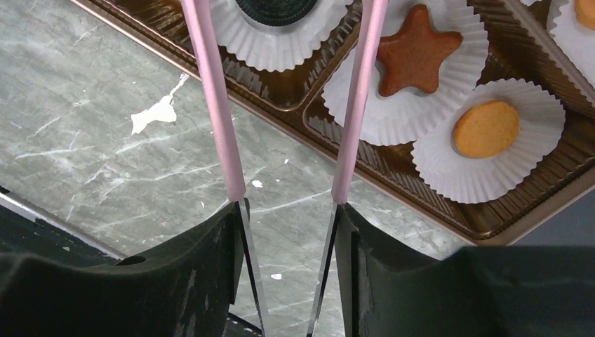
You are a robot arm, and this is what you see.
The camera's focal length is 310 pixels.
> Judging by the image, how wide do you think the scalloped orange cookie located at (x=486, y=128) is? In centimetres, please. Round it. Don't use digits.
four centimetres
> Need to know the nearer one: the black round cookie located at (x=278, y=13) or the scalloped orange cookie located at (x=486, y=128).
the black round cookie
